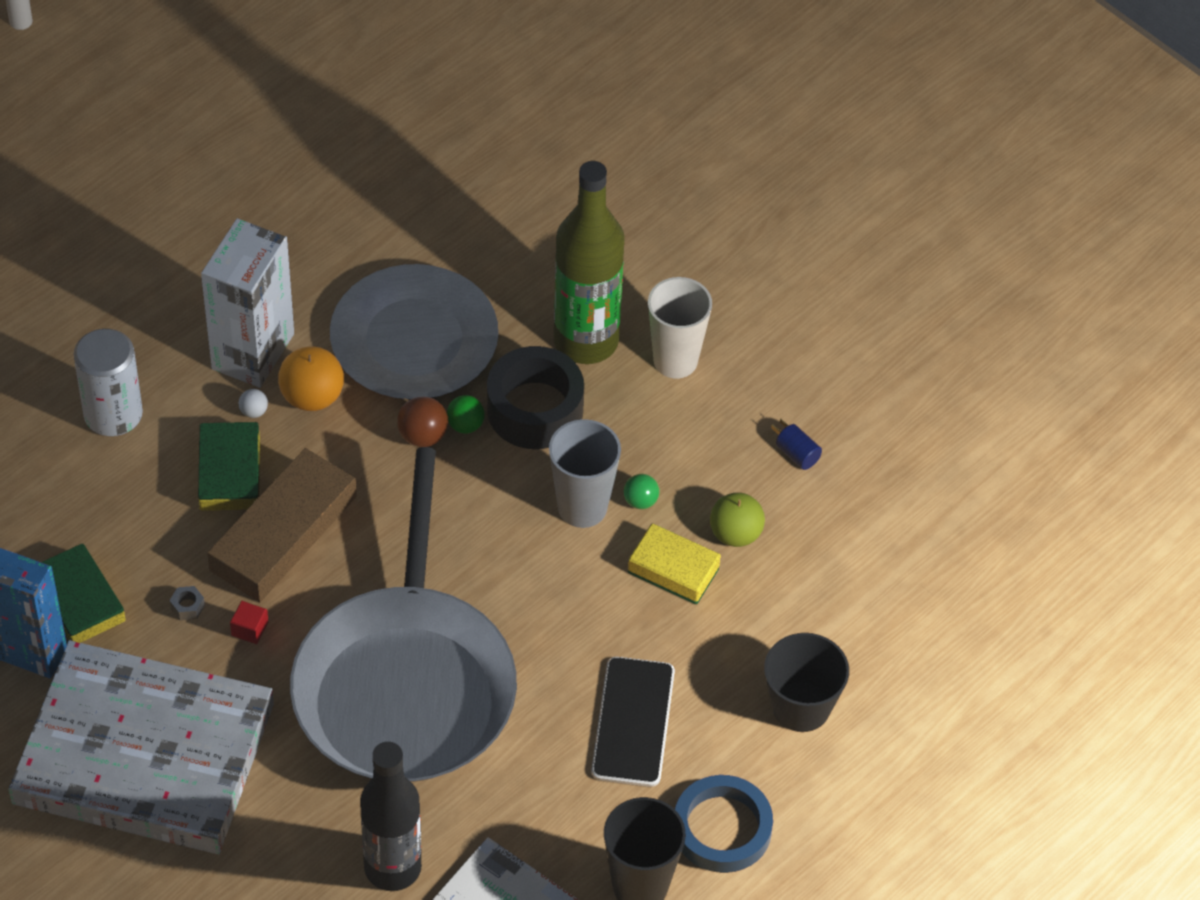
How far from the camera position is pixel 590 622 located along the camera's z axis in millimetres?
3697

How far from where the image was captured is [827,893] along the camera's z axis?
11.538 ft

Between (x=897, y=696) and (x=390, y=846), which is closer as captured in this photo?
(x=390, y=846)

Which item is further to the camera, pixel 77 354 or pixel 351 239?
pixel 351 239

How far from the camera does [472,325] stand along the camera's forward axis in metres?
3.912

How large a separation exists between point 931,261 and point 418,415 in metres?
0.656

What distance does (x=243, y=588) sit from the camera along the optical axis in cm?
369.9

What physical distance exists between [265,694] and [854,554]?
2.203 feet

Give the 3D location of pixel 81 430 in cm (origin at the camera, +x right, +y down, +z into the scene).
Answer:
(-58.4, -2.2, 382.4)

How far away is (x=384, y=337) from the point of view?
12.812 ft

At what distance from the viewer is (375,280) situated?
12.923ft

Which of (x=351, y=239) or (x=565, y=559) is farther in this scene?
(x=351, y=239)

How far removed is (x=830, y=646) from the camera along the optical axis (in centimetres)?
360.2

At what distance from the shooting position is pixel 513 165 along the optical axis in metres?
4.062

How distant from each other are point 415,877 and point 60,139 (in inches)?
42.79

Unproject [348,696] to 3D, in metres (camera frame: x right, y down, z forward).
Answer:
(-0.269, 0.264, 3.631)

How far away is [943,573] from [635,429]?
38.7cm
